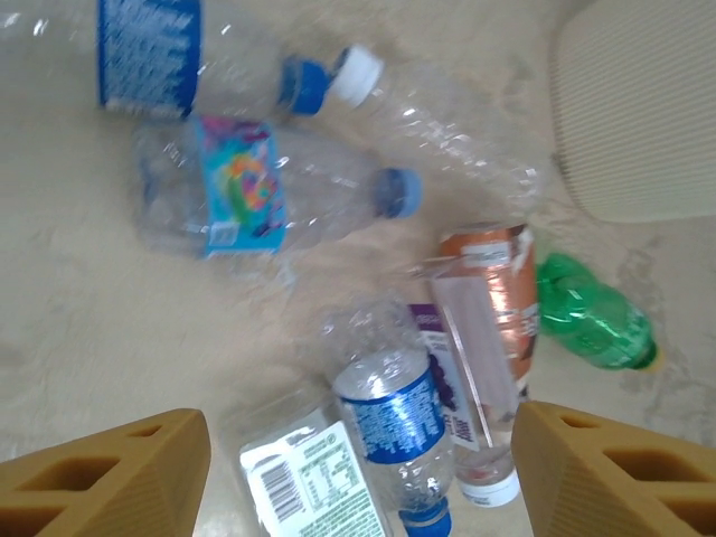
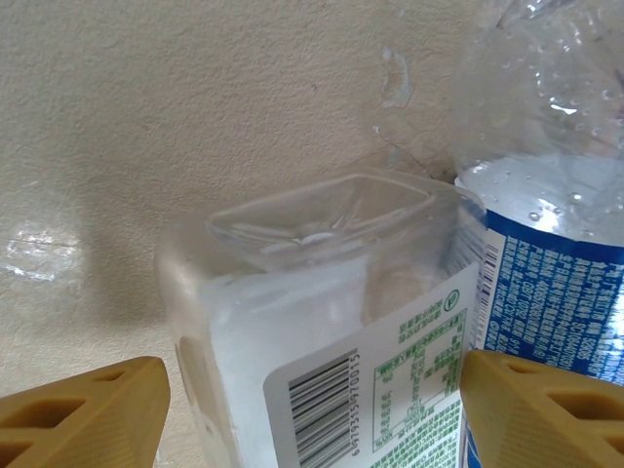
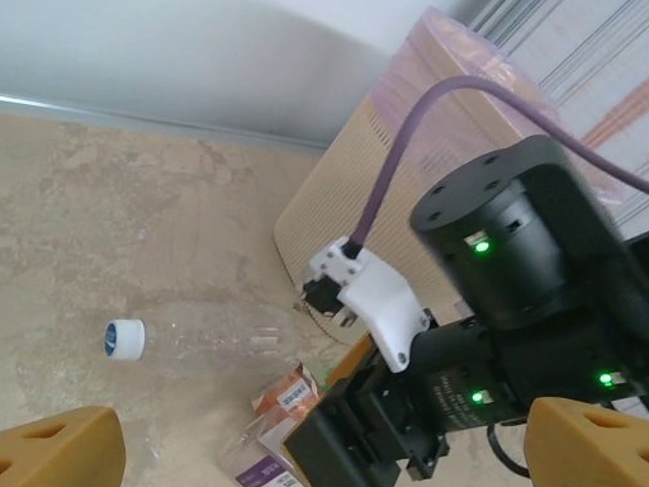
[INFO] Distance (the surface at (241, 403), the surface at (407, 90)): 12.7in
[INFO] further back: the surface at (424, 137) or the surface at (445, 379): The surface at (424, 137)
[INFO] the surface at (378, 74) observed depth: 34.8in
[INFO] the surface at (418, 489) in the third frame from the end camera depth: 9.4in
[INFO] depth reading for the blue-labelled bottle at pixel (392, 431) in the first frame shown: 9.1in
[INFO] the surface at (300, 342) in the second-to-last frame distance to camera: 2.6in
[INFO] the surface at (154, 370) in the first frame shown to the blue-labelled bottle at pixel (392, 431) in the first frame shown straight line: 5.1in
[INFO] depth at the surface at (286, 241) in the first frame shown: 8.8in
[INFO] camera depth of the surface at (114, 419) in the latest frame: 3.6in
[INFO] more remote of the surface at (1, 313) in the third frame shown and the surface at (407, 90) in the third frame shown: The surface at (407, 90) in the third frame shown
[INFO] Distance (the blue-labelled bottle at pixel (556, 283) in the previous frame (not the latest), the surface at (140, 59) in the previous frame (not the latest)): 3.9in
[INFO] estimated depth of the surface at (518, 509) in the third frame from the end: 13.5in
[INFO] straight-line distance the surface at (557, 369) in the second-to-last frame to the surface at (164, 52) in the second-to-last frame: 4.2in
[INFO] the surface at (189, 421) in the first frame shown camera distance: 3.4in
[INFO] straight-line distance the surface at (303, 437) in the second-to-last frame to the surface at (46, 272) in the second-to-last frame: 2.9in
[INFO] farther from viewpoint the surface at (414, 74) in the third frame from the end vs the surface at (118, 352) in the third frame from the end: The surface at (414, 74) in the third frame from the end
